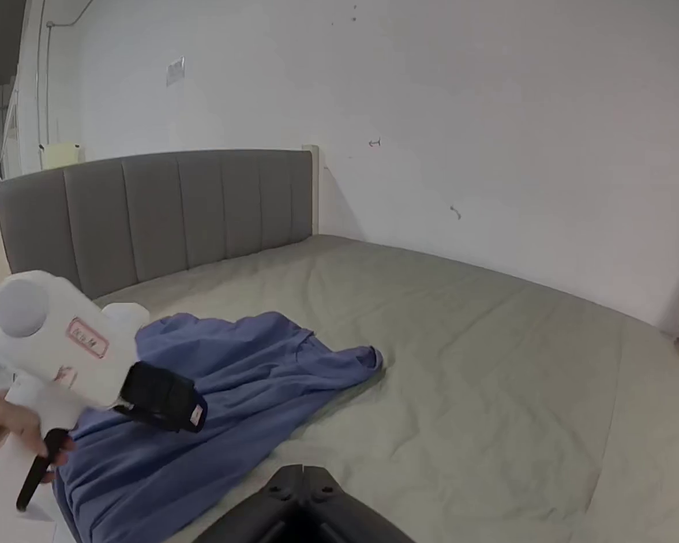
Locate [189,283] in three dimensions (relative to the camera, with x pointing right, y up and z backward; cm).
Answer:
(-38.7, -2.1, -79.4)

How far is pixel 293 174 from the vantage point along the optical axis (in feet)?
4.108

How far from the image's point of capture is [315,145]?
1379mm

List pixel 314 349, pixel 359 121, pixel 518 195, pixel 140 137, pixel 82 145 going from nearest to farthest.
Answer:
pixel 314 349 < pixel 518 195 < pixel 359 121 < pixel 140 137 < pixel 82 145

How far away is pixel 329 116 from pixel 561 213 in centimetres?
94.9

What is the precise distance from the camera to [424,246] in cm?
123.2

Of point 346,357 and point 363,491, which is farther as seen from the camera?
point 346,357

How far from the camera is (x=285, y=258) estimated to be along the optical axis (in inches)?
40.46

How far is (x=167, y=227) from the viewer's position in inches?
33.04

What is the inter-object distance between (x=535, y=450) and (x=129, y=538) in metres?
0.450

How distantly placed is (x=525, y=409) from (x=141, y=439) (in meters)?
0.496

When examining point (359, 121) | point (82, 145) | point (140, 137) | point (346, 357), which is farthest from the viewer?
point (82, 145)

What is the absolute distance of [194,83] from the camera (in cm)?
169.7

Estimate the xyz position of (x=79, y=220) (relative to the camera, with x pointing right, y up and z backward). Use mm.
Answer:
(-611, 154, -621)

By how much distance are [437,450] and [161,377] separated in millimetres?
299

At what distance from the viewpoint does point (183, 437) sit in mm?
282

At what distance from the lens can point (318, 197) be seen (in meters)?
1.439

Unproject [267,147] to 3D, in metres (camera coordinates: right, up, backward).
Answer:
(-0.330, 0.614, -1.524)

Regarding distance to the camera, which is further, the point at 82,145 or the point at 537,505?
the point at 82,145

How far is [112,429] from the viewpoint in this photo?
0.917 ft

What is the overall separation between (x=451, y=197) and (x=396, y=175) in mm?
223

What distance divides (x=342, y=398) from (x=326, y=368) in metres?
0.057

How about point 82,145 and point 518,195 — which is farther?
point 82,145
